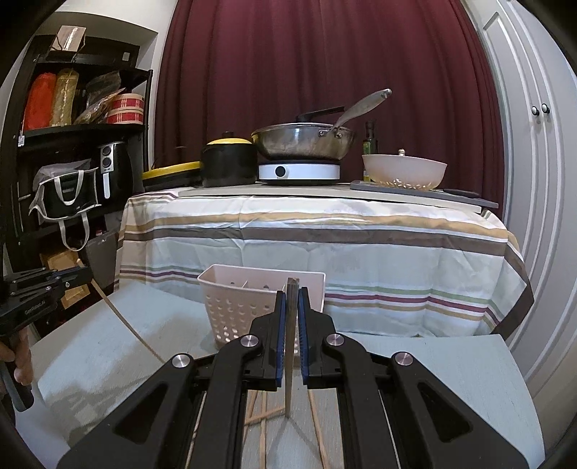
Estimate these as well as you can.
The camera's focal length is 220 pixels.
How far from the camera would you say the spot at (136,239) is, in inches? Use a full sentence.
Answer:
The spot at (136,239) is at a depth of 27.5in.
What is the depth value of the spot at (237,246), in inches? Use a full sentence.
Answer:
From the viewpoint of this photo, the spot at (237,246) is 20.5in away.
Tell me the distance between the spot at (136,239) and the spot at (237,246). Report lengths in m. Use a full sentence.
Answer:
Taking depth into account, the spot at (136,239) and the spot at (237,246) are 0.498m apart.
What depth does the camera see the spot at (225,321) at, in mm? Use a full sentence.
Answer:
The spot at (225,321) lies at roughly 316mm from the camera.
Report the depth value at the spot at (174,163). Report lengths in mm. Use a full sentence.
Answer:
The camera sees the spot at (174,163) at a depth of 1063mm.
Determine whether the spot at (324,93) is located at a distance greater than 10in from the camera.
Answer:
yes
